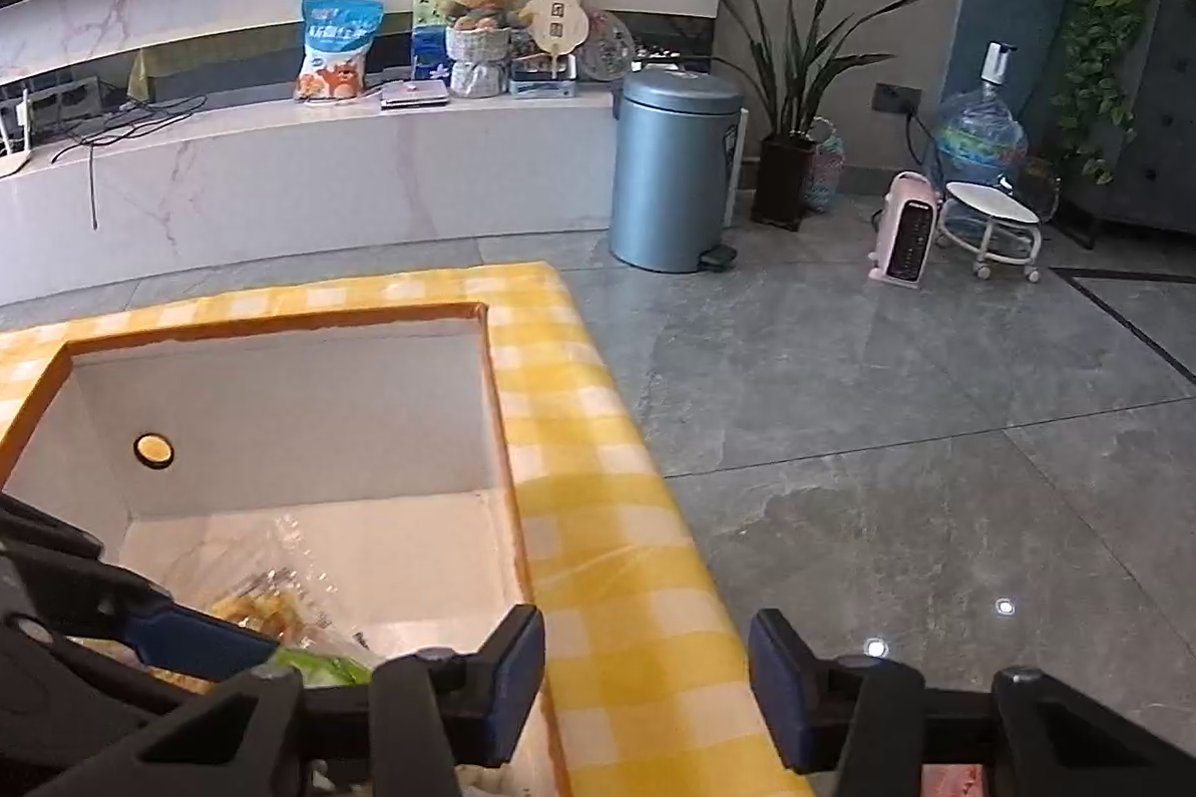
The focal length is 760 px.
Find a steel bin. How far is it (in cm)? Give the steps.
Location: (677, 171)
Endpoints: (615, 166), (735, 176)
Size in pixels = sqrt((735 - 615)^2 + (176 - 166)^2) = 120 px
True size ≈ 24.6 cm
Distance = focal length * true size / size in pixels = 760 * 24.6 / 120 = 155.8 cm
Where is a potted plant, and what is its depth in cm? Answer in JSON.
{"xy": [797, 101], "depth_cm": 166.8}
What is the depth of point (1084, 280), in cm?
191.8
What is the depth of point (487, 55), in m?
1.448
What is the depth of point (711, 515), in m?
1.009
